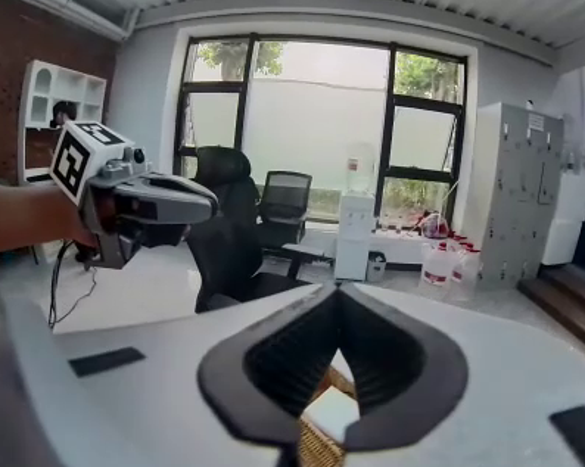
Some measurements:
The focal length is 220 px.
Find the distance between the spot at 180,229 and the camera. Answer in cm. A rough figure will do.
about 26 centimeters
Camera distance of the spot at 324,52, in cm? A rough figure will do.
about 203 centimeters
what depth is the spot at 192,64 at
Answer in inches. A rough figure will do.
about 95 inches
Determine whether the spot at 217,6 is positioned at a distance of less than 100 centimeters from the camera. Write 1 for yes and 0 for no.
0
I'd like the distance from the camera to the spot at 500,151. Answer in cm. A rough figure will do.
about 133 centimeters
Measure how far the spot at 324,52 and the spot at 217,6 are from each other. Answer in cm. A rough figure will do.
about 141 centimeters
